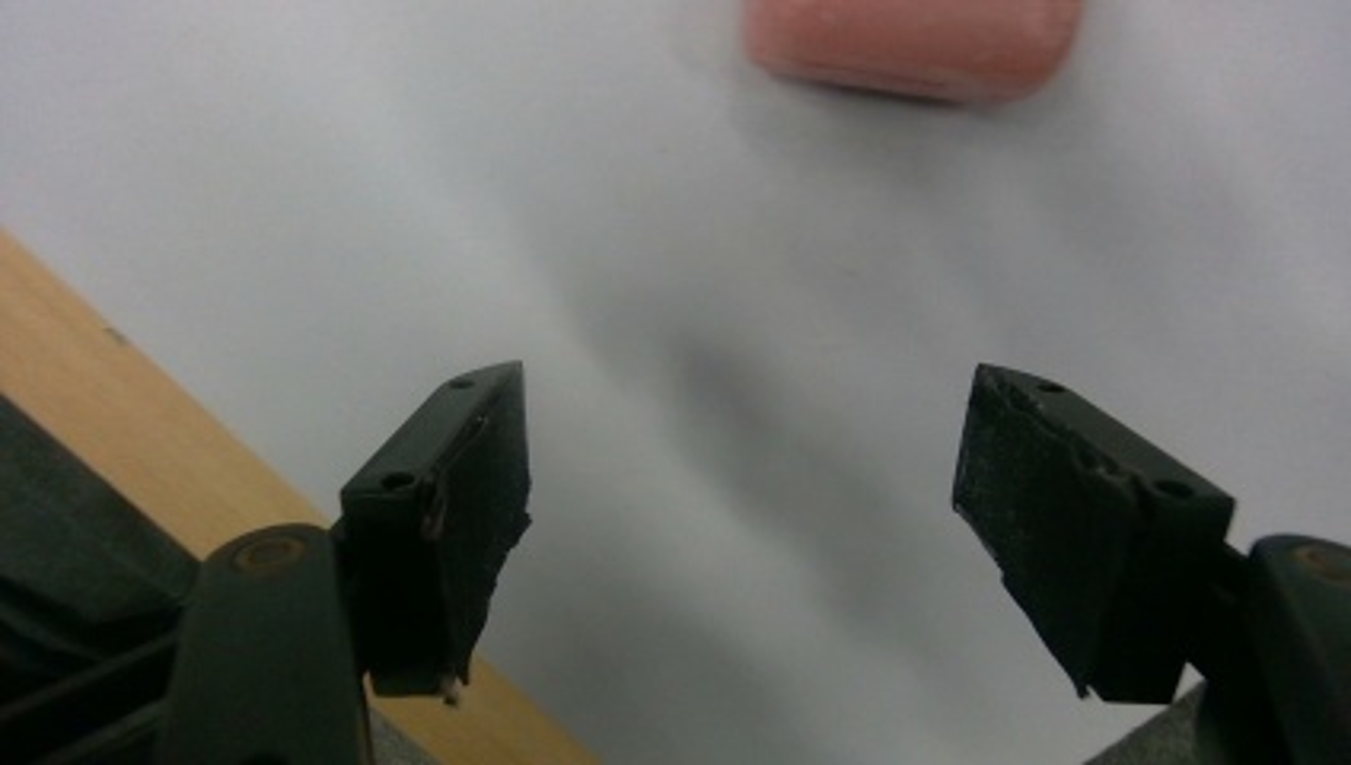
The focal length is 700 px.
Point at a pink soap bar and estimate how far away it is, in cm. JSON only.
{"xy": [931, 49], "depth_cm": 10.8}
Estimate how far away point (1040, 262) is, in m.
0.146
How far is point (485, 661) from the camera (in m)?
0.170
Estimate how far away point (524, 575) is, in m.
0.164
